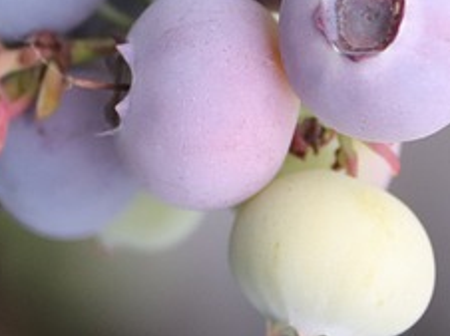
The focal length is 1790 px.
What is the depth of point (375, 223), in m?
0.13
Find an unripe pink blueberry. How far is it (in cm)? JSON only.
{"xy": [387, 32], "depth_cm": 11.6}
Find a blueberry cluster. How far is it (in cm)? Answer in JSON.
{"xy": [126, 62], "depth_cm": 12.7}
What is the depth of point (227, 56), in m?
0.12
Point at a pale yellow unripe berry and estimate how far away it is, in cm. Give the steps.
Position in the image: (331, 261)
Opposite edges: (233, 221), (429, 301)
Apparent size = sqrt((429 - 233)^2 + (301 - 221)^2) = 212 px
Real size: about 1.5 cm
Distance from the camera = focal length * real size / apparent size = 1790 * 1.5 / 212 = 12.7 cm
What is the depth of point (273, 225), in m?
0.13
